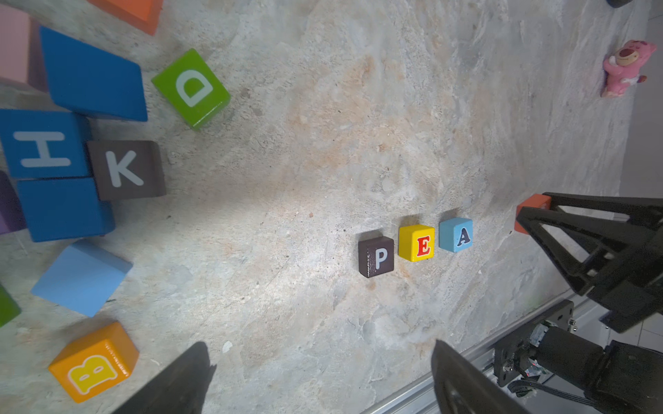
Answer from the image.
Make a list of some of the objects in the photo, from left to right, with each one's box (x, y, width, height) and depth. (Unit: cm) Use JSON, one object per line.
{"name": "dark blue block", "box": [17, 178, 98, 64], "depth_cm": 11.6}
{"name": "light blue block", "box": [31, 240, 102, 77], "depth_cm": 12.5}
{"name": "dark blue block", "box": [40, 27, 107, 94], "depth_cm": 11.0}
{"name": "yellow letter block", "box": [49, 322, 90, 81], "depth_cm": 13.0}
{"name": "black letter block", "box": [87, 140, 79, 60], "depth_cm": 12.5}
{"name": "green letter block", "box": [152, 49, 79, 80], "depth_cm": 13.0}
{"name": "black letter block", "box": [358, 236, 36, 42], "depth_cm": 20.6}
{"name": "yellow letter block", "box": [398, 225, 37, 37], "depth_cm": 21.7}
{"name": "light blue block", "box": [439, 218, 34, 35], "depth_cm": 24.1}

